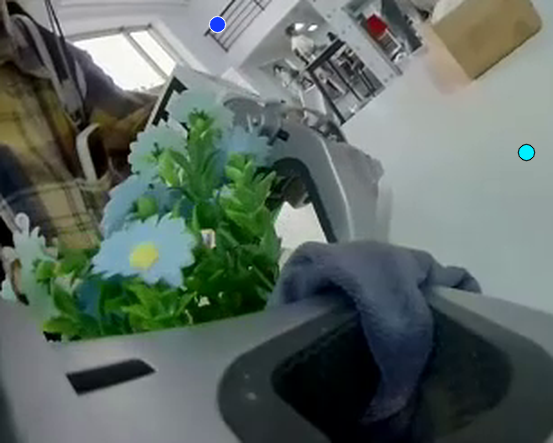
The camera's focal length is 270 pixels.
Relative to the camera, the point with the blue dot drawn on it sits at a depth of 6.3 metres.
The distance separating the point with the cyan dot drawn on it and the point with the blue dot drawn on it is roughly 8.2 metres.
